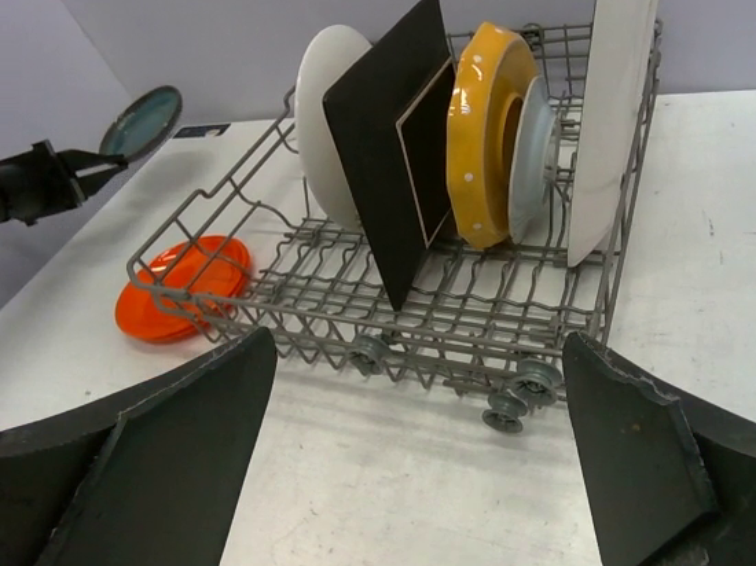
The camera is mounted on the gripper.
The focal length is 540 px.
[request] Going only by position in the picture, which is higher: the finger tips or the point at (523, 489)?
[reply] the finger tips
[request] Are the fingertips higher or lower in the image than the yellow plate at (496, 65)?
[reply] lower
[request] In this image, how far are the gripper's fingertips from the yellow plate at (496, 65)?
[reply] 31.9 centimetres
